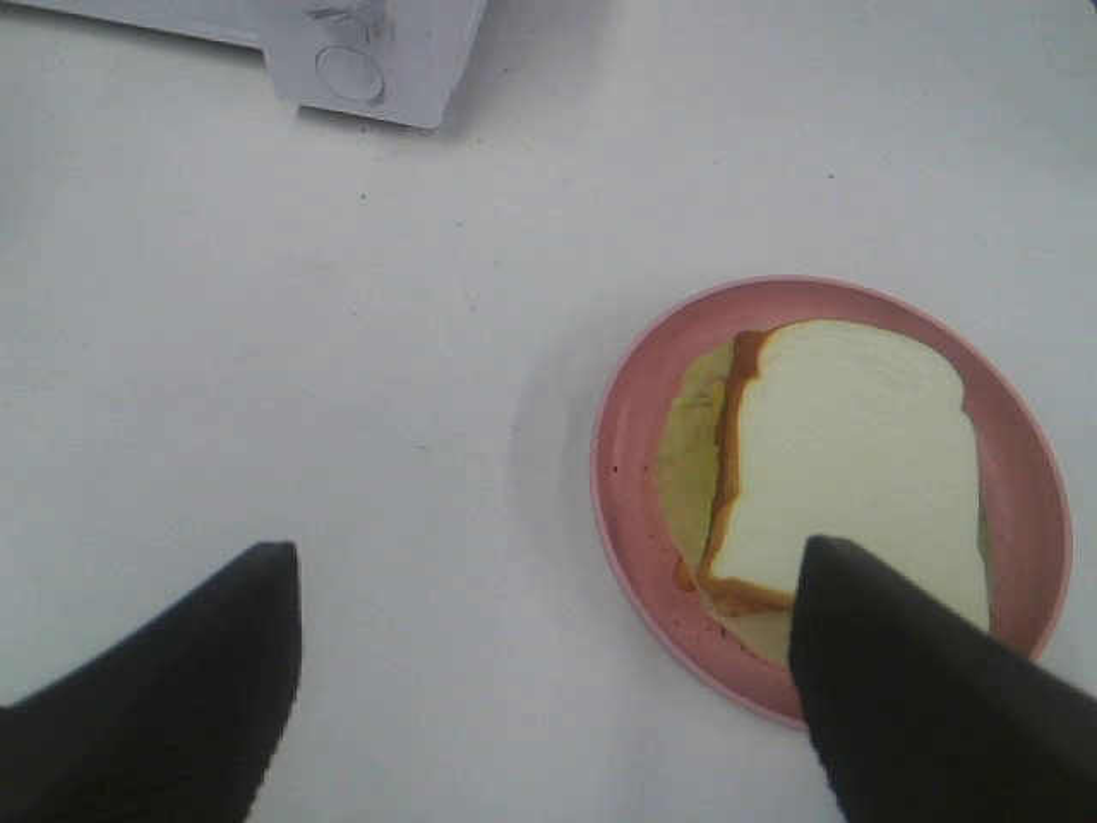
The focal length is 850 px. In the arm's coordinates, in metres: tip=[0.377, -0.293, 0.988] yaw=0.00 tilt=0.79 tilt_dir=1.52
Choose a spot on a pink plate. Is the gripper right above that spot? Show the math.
Pink plate: pixel (626, 431)
Spot straight below the gripper: (499, 708)
Error right in the picture ≈ 0.057 m
Error up in the picture ≈ 0.121 m
Picture right, in the arm's axes = (cos(yaw), sin(yaw)) = (cos(0.00), sin(0.00)) = (1.000, 0.000)
Picture up, in the arm's axes = (-sin(yaw), cos(yaw)) = (0.000, 1.000)
Move = error right × picture right + error up × picture up = 0.057 × (1.000, 0.000) + 0.121 × (0.000, 1.000) = (0.057, 0.121) m
Target = tip + move = (0.377, -0.293) + (0.057, 0.121) = (0.434, -0.172) m
Length of the move = √(0.057² + 0.121²) = 0.134 m
Lined up (within 0.02 m)? 0.134 ≥ 0.02, so no
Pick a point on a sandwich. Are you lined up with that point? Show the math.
Sandwich: pixel (840, 465)
Spot straight below the gripper: (499, 708)
Error right in the picture ≈ 0.136 m
Error up in the picture ≈ 0.091 m
Picture right, in the arm's axes = (cos(yaw), sin(yaw)) = (cos(0.00), sin(0.00)) = (1.000, 0.000)
Picture up, in the arm's axes = (-sin(yaw), cos(yaw)) = (0.000, 1.000)
Move = error right × picture right + error up × picture up = 0.136 × (1.000, 0.000) + 0.091 × (0.000, 1.000) = (0.136, 0.091) m
Target = tip + move = (0.377, -0.293) + (0.136, 0.091) = (0.513, -0.202) m
Length of the move = √(0.136² + 0.091²) = 0.164 m
Lined up (within 0.02 m)? 0.164 ≥ 0.02, so no
